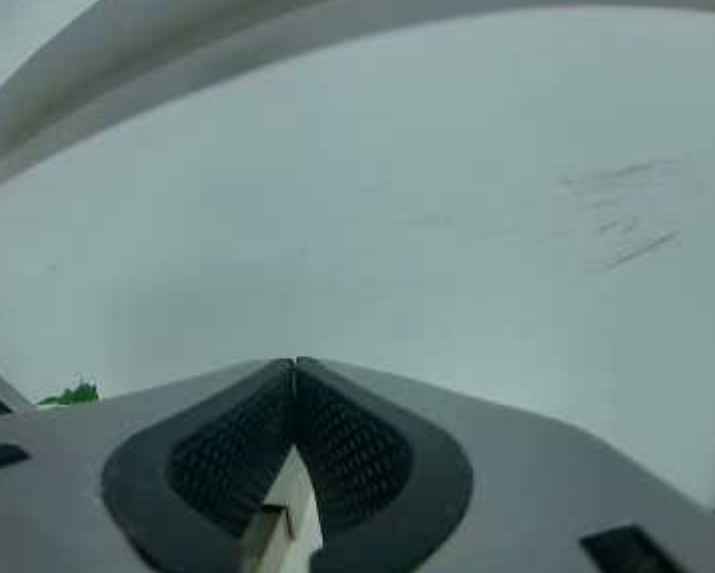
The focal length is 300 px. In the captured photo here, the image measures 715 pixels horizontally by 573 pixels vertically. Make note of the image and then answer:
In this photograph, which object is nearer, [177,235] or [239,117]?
[239,117]

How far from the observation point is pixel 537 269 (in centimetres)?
36.5

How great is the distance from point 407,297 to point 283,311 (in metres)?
0.17

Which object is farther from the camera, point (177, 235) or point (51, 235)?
point (51, 235)

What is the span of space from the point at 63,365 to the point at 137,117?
59.6 centimetres

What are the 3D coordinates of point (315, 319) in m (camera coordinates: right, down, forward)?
(-0.055, 0.045, 0.408)

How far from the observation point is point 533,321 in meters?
0.37

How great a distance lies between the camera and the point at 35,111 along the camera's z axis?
16.32 inches

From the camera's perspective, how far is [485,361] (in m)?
0.39

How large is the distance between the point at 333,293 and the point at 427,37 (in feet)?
1.25

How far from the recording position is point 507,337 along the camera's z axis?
380 mm

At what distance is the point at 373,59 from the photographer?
1.138 ft

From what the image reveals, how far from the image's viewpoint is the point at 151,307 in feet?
1.47

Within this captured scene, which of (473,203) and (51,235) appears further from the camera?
(51,235)

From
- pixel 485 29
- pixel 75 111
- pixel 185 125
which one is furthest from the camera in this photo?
pixel 75 111

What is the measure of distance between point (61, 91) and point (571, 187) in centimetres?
101.8

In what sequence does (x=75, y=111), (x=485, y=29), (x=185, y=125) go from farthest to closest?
(x=75, y=111) > (x=185, y=125) > (x=485, y=29)

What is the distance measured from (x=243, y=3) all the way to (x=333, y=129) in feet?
1.01

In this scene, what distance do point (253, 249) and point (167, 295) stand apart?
0.591ft

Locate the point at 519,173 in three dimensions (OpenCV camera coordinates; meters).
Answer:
(0.209, -0.131, 0.350)

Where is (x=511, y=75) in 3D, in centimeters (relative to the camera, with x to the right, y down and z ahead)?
(22.1, -26.5, 33.0)

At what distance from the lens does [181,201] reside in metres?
0.41

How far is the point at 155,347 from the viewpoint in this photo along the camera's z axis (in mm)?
455
